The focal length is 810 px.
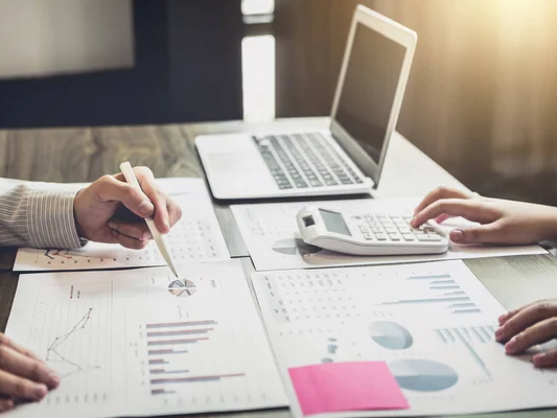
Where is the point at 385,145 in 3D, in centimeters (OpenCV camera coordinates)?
(18, -11, 138)

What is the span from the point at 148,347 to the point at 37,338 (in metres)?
0.13

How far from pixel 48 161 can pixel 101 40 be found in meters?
1.16

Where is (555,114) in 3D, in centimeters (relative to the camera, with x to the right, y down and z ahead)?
(69, -23, 202)

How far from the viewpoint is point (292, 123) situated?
1811mm

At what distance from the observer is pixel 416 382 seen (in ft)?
2.69

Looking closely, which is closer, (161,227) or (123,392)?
(123,392)

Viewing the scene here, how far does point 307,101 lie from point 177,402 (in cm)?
189

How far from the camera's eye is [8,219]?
1.16m

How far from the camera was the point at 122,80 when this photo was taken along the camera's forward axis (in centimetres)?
262

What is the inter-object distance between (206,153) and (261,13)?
116 cm

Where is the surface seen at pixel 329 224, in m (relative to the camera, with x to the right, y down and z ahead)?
(0.07, 0.02, 1.17)

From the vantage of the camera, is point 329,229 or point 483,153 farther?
point 483,153

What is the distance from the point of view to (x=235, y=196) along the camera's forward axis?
1.36 meters

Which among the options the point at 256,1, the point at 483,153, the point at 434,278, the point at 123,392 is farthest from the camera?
the point at 256,1

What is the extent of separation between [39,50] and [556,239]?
6.15 ft

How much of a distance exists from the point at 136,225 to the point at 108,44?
1594 mm

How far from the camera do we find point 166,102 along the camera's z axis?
8.67ft

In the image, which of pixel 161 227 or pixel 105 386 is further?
pixel 161 227

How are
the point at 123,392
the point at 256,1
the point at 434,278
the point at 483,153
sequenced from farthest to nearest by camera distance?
the point at 256,1 → the point at 483,153 → the point at 434,278 → the point at 123,392

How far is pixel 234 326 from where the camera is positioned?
0.93 meters

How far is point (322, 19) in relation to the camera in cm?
247

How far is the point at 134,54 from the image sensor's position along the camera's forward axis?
2.64m
